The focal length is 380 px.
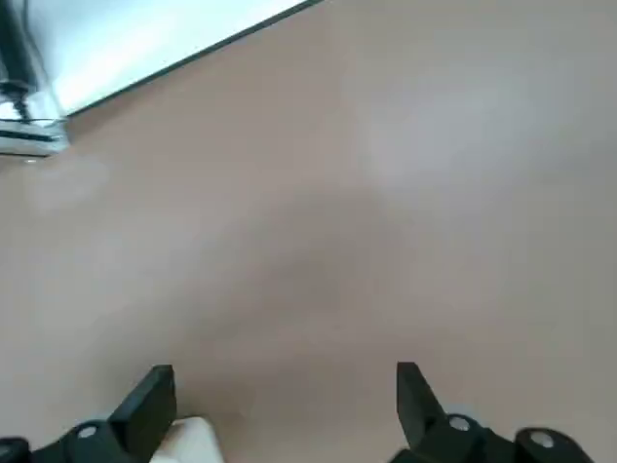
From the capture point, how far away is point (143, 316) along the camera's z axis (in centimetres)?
57.5

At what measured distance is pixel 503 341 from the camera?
49.6 centimetres

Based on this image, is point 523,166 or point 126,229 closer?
point 523,166

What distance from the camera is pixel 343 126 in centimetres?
48.9

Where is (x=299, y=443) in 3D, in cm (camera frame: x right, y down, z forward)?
(-1.3, 31.9, 56.4)

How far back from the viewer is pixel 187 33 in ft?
1.641

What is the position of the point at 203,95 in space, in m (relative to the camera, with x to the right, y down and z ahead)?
(-0.143, -0.185, 0.513)

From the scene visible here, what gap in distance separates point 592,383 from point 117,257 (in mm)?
682

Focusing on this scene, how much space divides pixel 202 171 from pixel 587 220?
1.645ft

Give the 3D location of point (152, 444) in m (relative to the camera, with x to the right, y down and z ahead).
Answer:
(-0.049, 0.068, 0.118)

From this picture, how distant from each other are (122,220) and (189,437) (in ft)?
1.104

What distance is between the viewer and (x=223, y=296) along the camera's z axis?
1.801 ft

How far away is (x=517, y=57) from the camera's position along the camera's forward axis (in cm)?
44.7

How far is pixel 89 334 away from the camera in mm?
596

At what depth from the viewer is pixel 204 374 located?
0.573m

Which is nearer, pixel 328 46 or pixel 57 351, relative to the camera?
pixel 328 46

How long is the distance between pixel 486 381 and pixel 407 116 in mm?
370

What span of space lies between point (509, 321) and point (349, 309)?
0.210 m

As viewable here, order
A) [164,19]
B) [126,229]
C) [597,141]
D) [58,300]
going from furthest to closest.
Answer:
[58,300], [126,229], [164,19], [597,141]

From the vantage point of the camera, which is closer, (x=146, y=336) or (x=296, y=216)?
(x=296, y=216)

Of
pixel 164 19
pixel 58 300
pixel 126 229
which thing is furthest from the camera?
pixel 58 300

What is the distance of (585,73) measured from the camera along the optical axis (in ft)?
1.437

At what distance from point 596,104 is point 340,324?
0.415m
